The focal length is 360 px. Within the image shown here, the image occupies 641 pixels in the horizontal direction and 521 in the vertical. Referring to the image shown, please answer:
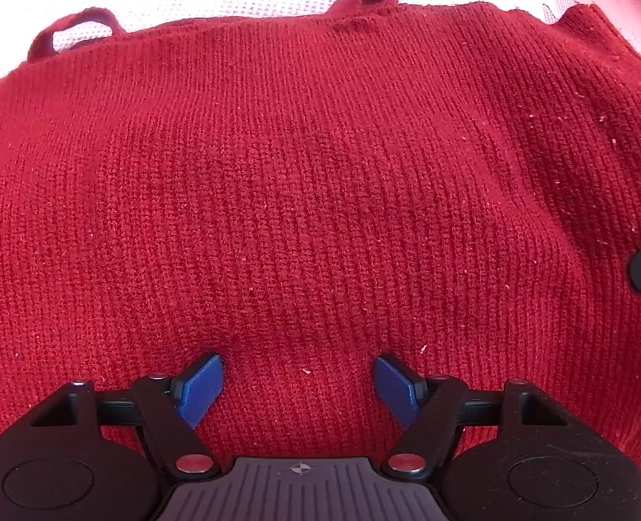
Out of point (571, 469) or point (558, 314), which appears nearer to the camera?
point (571, 469)

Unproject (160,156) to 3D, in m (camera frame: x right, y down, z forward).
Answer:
(-0.060, -0.039, 0.123)

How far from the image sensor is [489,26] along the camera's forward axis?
140 mm

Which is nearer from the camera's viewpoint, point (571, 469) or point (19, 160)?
point (571, 469)

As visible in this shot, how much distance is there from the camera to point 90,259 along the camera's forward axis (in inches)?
4.79

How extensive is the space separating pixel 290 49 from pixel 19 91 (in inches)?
5.26

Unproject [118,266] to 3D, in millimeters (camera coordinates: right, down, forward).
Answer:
(-77, 2, 123)

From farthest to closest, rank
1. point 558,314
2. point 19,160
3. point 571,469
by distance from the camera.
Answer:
point 558,314, point 19,160, point 571,469

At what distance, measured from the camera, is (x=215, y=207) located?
0.416 feet

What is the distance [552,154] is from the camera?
140mm

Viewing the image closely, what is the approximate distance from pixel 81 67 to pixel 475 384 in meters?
0.225

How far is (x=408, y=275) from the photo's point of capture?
137 millimetres

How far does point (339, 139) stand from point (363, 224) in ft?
0.110

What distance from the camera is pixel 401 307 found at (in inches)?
5.42

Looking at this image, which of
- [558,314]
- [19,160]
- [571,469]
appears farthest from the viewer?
[558,314]

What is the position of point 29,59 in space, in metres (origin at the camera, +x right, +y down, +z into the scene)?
(-0.161, -0.114, 0.126)

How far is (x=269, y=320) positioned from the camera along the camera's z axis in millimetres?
133

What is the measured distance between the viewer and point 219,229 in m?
0.128

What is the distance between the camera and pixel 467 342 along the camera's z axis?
14.1cm

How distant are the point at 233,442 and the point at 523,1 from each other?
355 millimetres

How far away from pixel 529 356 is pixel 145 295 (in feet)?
0.545

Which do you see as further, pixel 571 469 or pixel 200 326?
pixel 200 326

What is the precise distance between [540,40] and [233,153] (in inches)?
6.55
